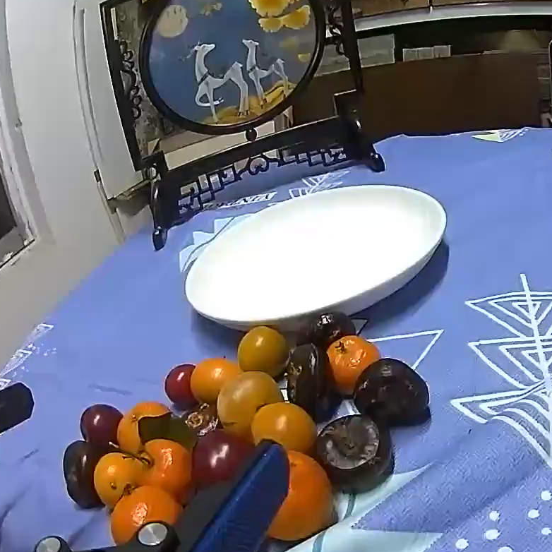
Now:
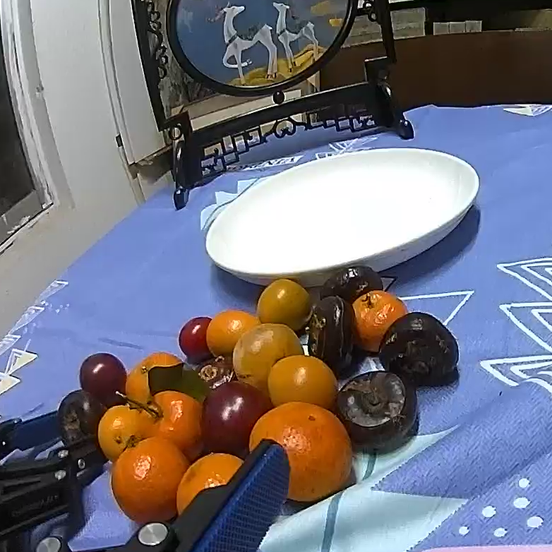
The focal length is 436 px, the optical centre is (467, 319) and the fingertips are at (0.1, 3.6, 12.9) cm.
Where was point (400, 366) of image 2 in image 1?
[374, 410]
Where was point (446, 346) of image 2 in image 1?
[416, 390]
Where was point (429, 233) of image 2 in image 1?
[399, 274]
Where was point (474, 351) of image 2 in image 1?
[444, 390]
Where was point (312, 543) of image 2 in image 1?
out of view
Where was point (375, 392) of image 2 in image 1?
[351, 436]
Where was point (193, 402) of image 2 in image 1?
[182, 449]
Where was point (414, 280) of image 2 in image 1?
[385, 321]
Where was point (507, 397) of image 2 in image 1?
[476, 434]
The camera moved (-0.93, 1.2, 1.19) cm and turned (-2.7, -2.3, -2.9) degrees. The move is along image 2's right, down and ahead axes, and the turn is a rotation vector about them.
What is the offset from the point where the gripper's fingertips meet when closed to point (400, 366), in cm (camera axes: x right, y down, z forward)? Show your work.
Match in image 1: (374, 410)
Lens distortion: too large to triangulate
Depth by eye ≈ 22.1 cm
Right of the camera = (x - centre x) × depth / focal length = (400 - 467) × 22.1 / 436 = -3.4 cm
Down from the camera = (y - centre y) × depth / focal length = (366 - 319) × 22.1 / 436 = 2.4 cm
Offset = (right, down, depth) - fingertips = (-3.4, 2.4, 22.1) - (0.1, 3.6, 12.9) = (-3.5, -1.2, 9.2) cm
Between the fingers? no
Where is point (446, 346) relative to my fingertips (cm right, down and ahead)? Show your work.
Match in image 1: (416, 390)
Lens distortion: small
Without the rotation = (416, 390) rotated by (2.7, 2.3, 2.9) degrees = (431, 367)
Disparity in y = 367 - 346 = 21 px
Pixels from centre = 367 - 319 = 48 px
Depth = (focal length × move down - pixels from centre × move ahead) / disparity = (436 × 1.2 - 48 × 1.19) / 21 = (523.2 - 57.12) / 21 = 466.08 / 21 = 22.2 cm
Right of the camera = (x - centre x) × depth / focal length = (446 - 467) × 22.2 / 436 = -1.1 cm
Down from the camera = (y - centre y) × depth / focal length = (346 - 319) × 22.2 / 436 = 1.4 cm
Offset = (right, down, depth) - fingertips = (-1.1, 1.4, 22.2) - (0.1, 3.6, 12.9) = (-1.2, -2.2, 9.3) cm
Between the fingers? no
